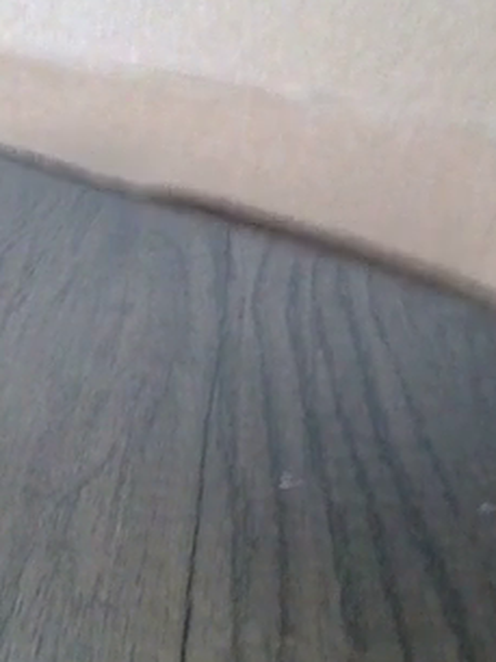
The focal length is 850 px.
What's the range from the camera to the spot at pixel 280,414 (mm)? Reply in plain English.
The picture puts the spot at pixel 280,414 at a depth of 240 millimeters.
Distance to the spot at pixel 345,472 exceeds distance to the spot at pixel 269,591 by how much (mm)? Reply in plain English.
Relative to the spot at pixel 269,591, the spot at pixel 345,472 is further back by 34 millimeters.
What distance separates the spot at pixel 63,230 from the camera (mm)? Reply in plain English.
Relative to the camera, the spot at pixel 63,230 sits at a depth of 359 millimeters.
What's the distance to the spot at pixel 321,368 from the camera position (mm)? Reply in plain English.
The spot at pixel 321,368 has a depth from the camera of 259 millimeters.
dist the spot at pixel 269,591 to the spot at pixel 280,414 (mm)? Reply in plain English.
The segment joining the spot at pixel 269,591 and the spot at pixel 280,414 has a length of 65 millimeters.
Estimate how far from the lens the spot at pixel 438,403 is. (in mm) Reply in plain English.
From the viewpoint of this photo, the spot at pixel 438,403 is 242 millimeters away.
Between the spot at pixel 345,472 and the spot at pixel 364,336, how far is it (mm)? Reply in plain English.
A straight line from the spot at pixel 364,336 to the spot at pixel 345,472 would be 67 millimeters long.
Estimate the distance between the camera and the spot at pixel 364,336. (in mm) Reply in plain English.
The spot at pixel 364,336 lies at roughly 274 millimeters from the camera.
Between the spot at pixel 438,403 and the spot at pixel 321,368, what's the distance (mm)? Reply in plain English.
distance from the spot at pixel 438,403 to the spot at pixel 321,368 is roughly 36 millimeters
